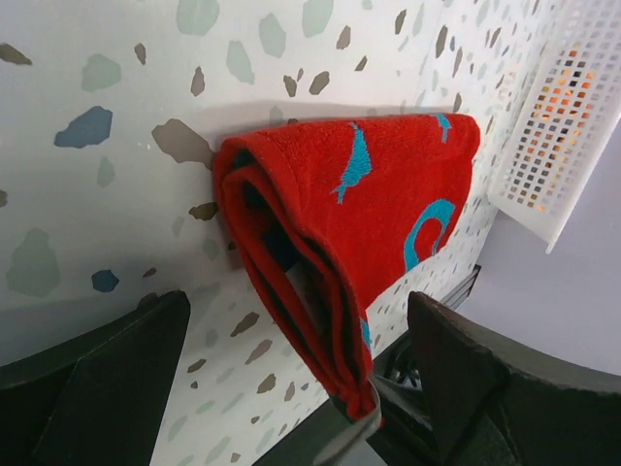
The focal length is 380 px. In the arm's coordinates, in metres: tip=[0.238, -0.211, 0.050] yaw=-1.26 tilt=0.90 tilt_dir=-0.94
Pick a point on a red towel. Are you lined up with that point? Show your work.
Red towel: pixel (328, 203)
Spot straight below the gripper: (295, 298)
Offset right in the image ≈ 0.048 m
Offset up in the image ≈ 0.014 m
Image right, in the arm's axes = (cos(yaw), sin(yaw)) = (cos(-1.26), sin(-1.26)) = (0.306, -0.952)
Image up, in the arm's axes = (-sin(yaw), cos(yaw)) = (0.952, 0.306)
Move = offset right × image right + offset up × image up = 0.048 × (0.306, -0.952) + 0.014 × (0.952, 0.306) = (0.028, -0.041) m
Target = tip + move = (0.238, -0.211) + (0.028, -0.041) = (0.266, -0.252) m
Distance to move = √(0.028² + (-0.041)²) = 0.050 m
Lined up (within 0.02 m)? 0.050 ≥ 0.02, so no
